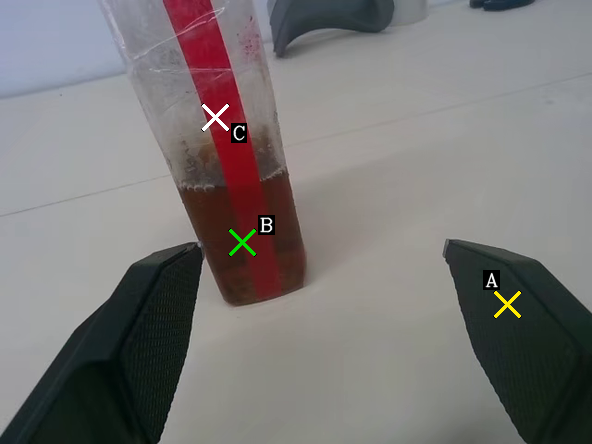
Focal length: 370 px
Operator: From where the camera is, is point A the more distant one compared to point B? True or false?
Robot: False.
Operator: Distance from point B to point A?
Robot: About 0.101 m, straight-line.
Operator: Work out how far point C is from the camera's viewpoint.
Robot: The camera is 0.126 m from point C.
